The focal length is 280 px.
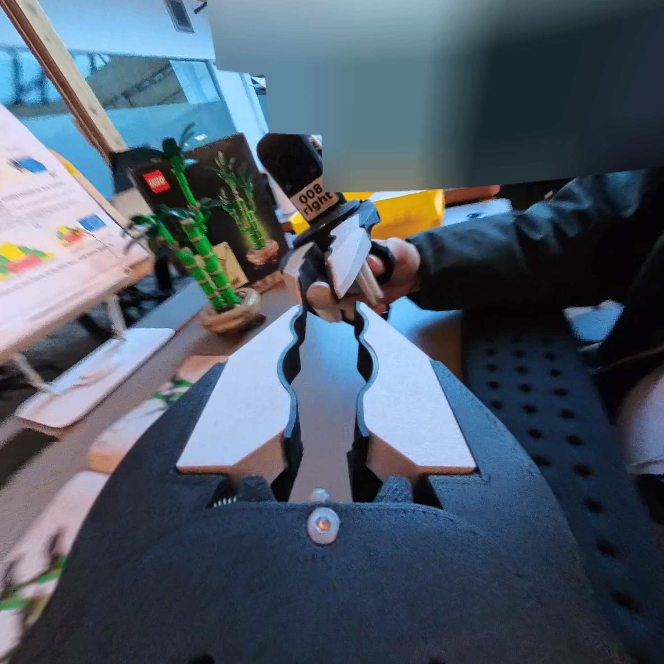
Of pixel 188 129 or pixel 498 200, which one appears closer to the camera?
pixel 188 129

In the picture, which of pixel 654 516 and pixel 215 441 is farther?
pixel 654 516

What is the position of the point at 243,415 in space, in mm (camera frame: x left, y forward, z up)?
(24, 76, -23)

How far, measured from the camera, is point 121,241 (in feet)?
1.52

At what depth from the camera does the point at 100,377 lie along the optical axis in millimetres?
477

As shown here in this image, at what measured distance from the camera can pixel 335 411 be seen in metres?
0.29

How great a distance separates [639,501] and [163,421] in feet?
0.83

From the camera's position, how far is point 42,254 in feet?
1.28

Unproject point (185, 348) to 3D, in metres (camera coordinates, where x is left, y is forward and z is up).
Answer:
(0.256, 0.487, -0.028)

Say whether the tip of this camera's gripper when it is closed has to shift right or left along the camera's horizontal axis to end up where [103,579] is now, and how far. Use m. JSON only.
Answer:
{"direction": "left", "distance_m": 0.038}

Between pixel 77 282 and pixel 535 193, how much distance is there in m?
1.09

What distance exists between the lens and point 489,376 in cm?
25.3

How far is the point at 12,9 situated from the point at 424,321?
3681 mm

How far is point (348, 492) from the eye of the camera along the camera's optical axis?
228mm

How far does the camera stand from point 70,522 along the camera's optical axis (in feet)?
0.89

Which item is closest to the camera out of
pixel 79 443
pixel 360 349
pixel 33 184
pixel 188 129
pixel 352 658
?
pixel 352 658

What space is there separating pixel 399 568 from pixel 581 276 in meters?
0.35

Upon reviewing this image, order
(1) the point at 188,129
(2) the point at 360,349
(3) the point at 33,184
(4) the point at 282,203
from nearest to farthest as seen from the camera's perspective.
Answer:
1. (2) the point at 360,349
2. (1) the point at 188,129
3. (3) the point at 33,184
4. (4) the point at 282,203

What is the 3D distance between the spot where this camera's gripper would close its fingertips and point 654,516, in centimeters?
24.7

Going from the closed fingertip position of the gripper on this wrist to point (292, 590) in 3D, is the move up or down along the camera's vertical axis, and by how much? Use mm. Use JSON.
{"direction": "down", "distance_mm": 54}

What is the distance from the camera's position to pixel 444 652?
0.04 metres

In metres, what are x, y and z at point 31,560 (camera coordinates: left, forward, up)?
(0.274, 0.254, -0.208)

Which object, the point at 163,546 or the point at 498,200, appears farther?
the point at 498,200

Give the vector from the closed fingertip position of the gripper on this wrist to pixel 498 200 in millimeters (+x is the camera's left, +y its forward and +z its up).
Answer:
(-366, 458, 274)

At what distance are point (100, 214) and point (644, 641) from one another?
2.292 ft

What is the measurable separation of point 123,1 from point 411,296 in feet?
19.95

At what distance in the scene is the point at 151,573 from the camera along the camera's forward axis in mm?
45
